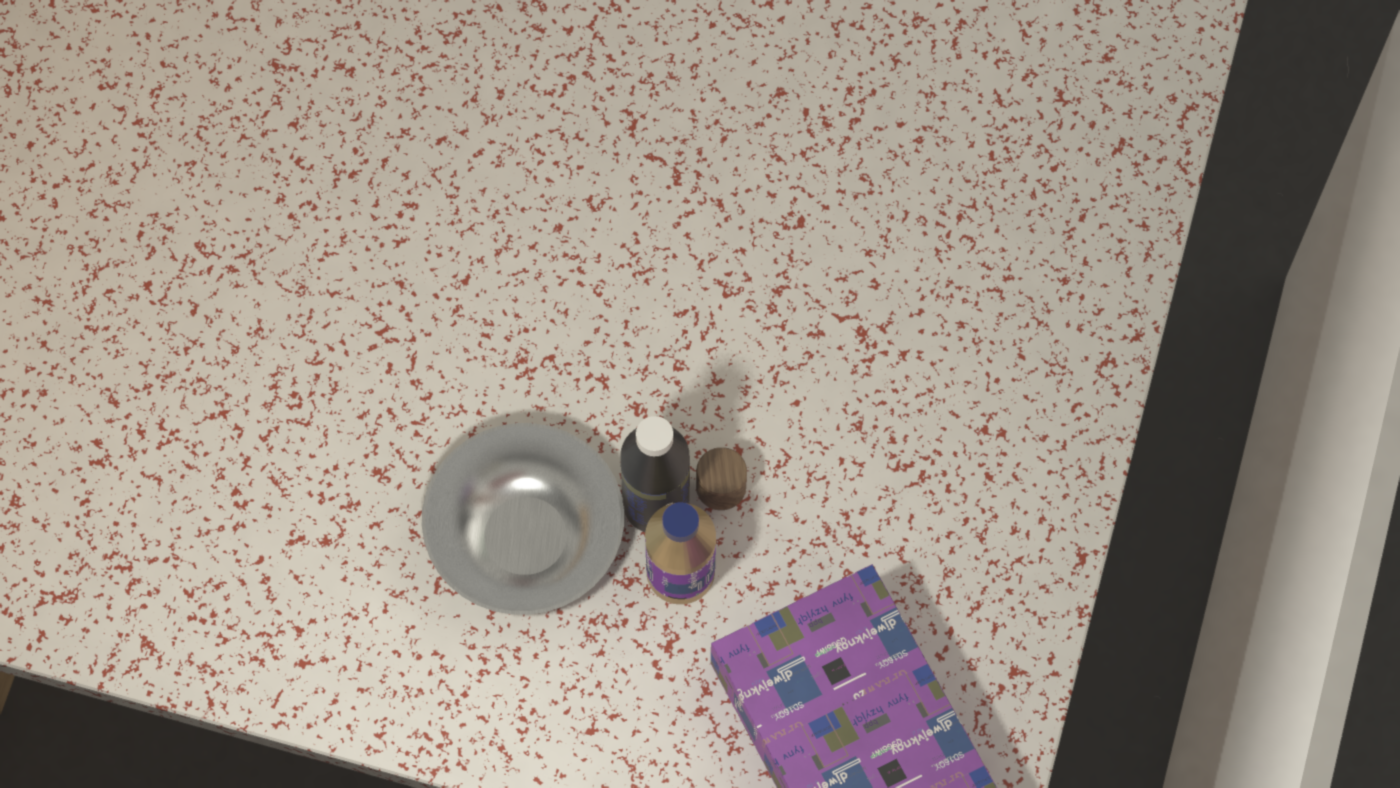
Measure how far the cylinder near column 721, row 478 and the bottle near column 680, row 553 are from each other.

0.12 meters

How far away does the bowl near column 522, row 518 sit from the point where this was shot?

2.94 meters

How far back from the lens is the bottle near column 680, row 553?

2.82 meters

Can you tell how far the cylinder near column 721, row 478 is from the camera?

2.92 meters

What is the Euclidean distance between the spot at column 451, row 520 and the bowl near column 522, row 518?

0.06 meters

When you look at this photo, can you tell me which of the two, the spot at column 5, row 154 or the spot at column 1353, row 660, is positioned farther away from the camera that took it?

The spot at column 5, row 154

